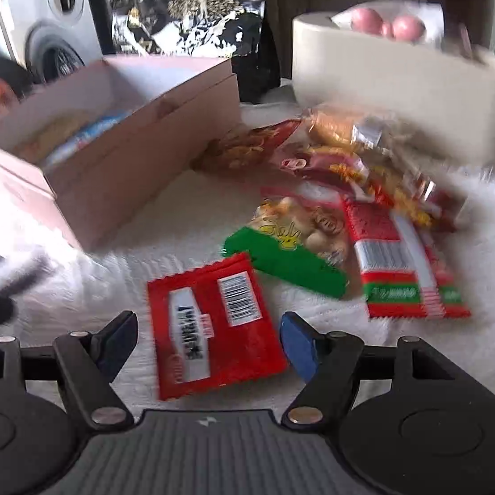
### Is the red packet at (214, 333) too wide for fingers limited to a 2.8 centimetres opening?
yes

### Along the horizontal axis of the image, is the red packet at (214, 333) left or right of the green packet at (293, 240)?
left

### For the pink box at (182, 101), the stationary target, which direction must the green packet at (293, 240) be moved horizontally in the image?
left

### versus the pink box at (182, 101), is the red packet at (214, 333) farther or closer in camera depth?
closer

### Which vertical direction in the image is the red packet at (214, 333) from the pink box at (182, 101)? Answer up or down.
down

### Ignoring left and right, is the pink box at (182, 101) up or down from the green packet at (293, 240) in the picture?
up

